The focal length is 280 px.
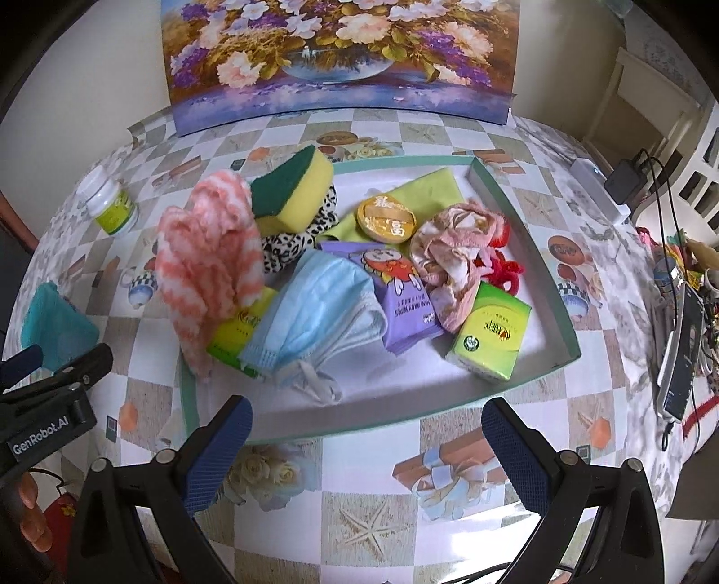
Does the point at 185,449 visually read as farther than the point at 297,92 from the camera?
No

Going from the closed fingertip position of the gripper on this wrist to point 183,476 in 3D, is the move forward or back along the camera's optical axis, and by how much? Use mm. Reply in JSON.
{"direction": "back", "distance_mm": 75}

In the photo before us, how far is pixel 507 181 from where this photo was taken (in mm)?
274

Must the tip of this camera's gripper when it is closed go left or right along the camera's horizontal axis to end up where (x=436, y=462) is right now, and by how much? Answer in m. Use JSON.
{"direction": "right", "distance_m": 0.048}

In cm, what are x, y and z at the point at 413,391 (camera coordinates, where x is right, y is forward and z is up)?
(3.4, 18.4, -5.2)

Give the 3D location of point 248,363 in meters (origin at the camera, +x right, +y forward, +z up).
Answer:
(-0.071, 0.157, -0.029)

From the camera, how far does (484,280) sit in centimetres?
20.2

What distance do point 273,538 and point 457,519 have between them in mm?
132

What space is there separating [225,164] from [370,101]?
235mm

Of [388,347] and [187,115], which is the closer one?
[388,347]

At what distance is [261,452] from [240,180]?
187 millimetres

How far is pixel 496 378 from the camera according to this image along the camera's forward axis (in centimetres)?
17.0

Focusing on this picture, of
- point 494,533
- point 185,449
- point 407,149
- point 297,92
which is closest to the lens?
point 185,449

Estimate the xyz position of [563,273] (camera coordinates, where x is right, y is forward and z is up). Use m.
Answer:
(0.202, 0.225, 0.044)

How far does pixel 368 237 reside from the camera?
219 mm

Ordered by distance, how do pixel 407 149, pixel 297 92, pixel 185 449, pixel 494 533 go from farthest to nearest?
pixel 297 92 → pixel 407 149 → pixel 494 533 → pixel 185 449

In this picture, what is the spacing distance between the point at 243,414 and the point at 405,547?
0.502ft

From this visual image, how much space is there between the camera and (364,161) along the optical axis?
0.786 feet

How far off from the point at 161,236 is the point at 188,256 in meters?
0.041

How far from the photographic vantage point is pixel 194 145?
32.6 centimetres

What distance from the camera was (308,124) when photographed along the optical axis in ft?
1.054

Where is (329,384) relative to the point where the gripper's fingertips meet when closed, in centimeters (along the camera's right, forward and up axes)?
(-2.4, 5.0, -0.9)

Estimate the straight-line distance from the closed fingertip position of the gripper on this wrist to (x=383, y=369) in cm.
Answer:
6.3

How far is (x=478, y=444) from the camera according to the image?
170mm

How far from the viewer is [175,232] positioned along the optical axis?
0.144 meters

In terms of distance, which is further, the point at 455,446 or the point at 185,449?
the point at 455,446

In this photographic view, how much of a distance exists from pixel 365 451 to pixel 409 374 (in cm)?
6.2
